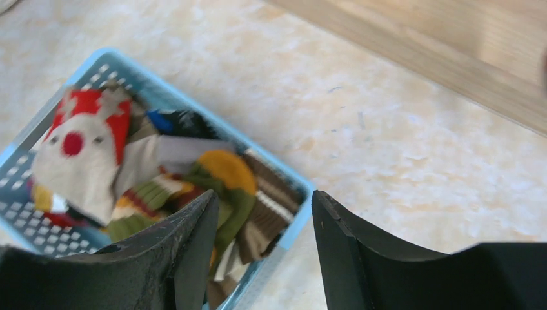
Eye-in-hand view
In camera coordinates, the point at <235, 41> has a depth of 0.399 m.
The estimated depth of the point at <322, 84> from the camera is 0.379 m.
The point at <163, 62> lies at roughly 0.398 m from the camera.
